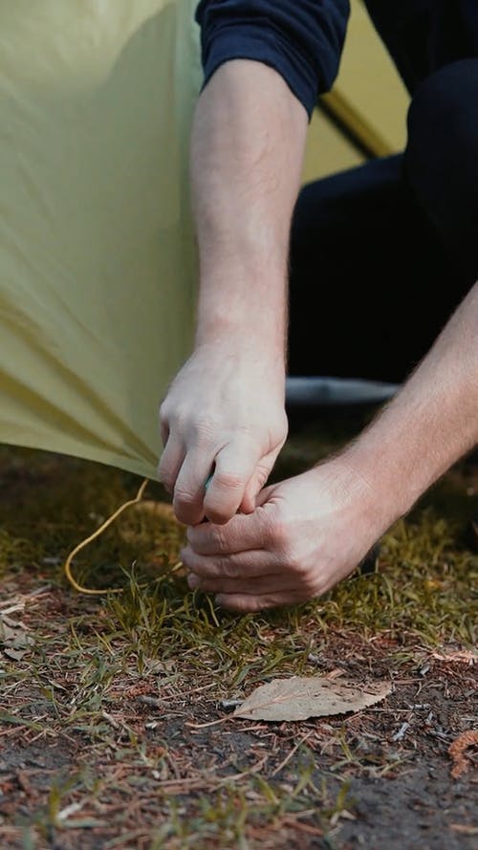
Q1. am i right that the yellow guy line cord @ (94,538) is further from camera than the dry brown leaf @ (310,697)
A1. yes

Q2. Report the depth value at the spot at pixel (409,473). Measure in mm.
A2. It's roughly 1170 millimetres from the lens.

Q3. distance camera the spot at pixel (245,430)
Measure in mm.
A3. Roughly 1156 millimetres.

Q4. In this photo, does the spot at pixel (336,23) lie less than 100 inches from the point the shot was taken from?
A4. yes

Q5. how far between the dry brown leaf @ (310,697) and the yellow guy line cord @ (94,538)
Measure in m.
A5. It's about 0.287 metres.

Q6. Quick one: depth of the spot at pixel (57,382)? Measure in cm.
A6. It's 133.3 centimetres away.

